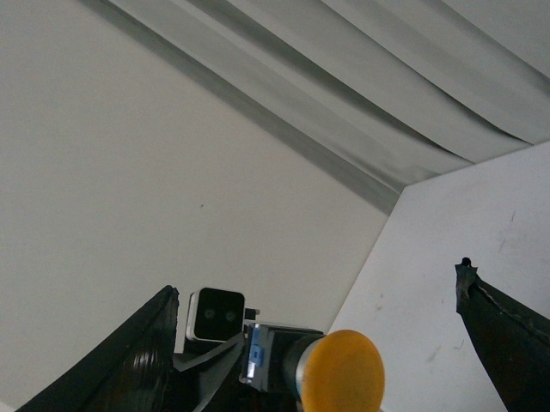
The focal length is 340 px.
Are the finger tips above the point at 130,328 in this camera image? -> Yes.
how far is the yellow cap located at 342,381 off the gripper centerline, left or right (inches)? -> Roughly 0.6 inches to the right for the yellow cap located at 342,381.
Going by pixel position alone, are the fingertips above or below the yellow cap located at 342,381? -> The fingertips appear above the yellow cap located at 342,381 in the picture.
